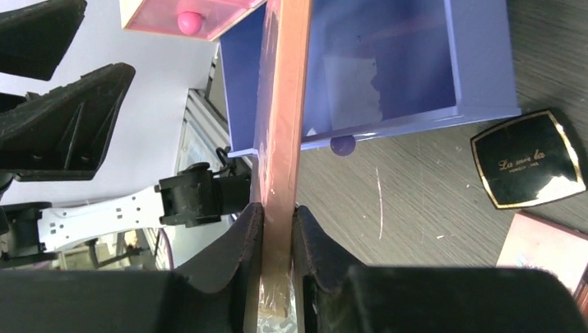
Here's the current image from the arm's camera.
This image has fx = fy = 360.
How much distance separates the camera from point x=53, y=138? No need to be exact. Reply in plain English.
The distance between the lens and point x=53, y=138 is 217 mm.
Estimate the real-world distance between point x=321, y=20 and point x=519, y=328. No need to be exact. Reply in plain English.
As the crow flies, point x=321, y=20 to point x=519, y=328 is 328 mm.
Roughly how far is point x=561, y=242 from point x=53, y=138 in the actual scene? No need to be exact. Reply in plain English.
Going straight from point x=561, y=242 to point x=53, y=138 covers 353 mm.
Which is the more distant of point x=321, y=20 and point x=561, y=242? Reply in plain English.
Seen from the camera, of point x=321, y=20 and point x=561, y=242 the further one is point x=321, y=20.
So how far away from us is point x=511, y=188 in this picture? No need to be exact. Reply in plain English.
The camera is separated from point x=511, y=188 by 274 mm.
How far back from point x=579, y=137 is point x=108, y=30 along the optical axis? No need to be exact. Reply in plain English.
Along the optical axis, point x=108, y=30 is offset behind point x=579, y=137 by 371 mm.
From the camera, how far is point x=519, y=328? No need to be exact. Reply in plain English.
The estimated depth of point x=519, y=328 from the camera is 31 mm.
